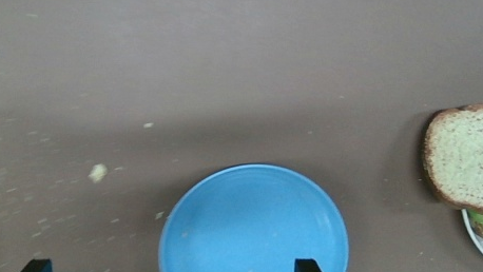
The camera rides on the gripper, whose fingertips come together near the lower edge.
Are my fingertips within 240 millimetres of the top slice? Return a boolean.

false

